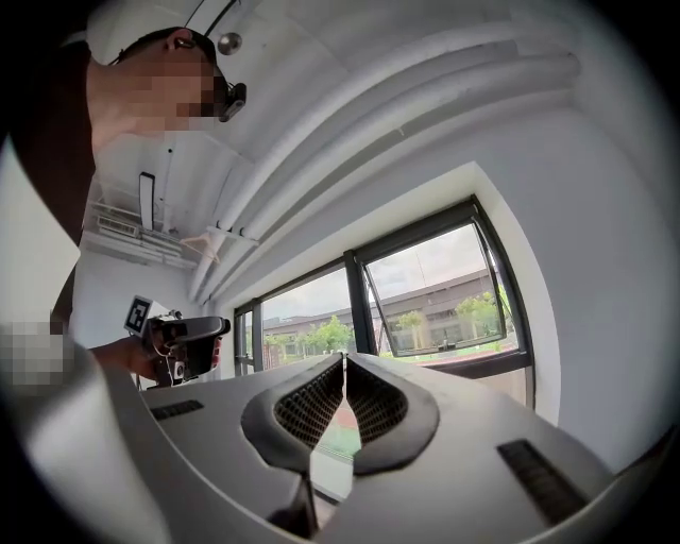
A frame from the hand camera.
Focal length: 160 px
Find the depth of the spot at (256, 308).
6.6 feet
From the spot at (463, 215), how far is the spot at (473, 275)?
1.2 feet
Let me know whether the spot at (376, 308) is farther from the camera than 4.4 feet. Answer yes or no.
no
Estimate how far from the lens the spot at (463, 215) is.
2.4 feet
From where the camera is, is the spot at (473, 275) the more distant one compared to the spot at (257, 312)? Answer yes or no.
no
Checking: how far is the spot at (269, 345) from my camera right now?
5.8 feet
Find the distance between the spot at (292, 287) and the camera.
5.2 feet
